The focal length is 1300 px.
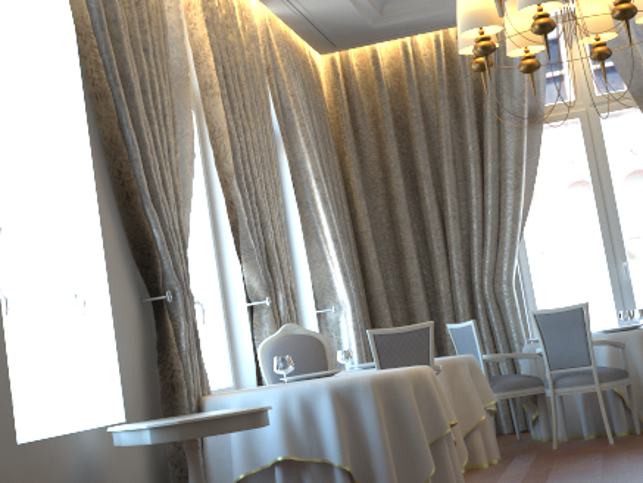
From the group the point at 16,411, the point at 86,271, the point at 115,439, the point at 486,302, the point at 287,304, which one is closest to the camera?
the point at 115,439

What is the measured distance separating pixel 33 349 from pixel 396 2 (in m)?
6.54

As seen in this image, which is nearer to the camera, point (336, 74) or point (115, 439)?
point (115, 439)

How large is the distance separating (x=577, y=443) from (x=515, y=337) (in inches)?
82.8

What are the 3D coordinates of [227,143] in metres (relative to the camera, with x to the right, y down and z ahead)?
(-0.69, -0.72, 9.57)

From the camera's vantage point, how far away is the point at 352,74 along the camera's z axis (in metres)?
13.7

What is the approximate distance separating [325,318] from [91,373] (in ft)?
17.5

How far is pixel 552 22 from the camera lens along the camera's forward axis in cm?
765

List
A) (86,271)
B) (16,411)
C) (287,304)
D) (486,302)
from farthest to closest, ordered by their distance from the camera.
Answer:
(16,411) → (486,302) → (287,304) → (86,271)

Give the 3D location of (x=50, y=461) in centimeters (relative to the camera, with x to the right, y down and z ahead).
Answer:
(-128, 104, 612)

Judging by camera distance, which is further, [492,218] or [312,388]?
[492,218]

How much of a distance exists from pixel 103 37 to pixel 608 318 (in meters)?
13.5

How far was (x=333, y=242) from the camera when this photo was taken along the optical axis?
12023mm

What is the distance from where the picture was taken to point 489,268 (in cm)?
1300

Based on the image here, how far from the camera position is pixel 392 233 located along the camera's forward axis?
13.6 m

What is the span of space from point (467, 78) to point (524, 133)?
0.80 meters

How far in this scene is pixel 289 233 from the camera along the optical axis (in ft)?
40.7

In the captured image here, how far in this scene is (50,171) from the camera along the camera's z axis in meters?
7.32

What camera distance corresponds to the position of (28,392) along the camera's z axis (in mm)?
7275

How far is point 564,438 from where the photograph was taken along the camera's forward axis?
1140 centimetres

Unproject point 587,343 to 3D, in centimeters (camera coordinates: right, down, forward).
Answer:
(208, 80, 1060)

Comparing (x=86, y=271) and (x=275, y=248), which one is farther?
(x=275, y=248)

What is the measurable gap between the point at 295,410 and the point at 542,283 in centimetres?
1302
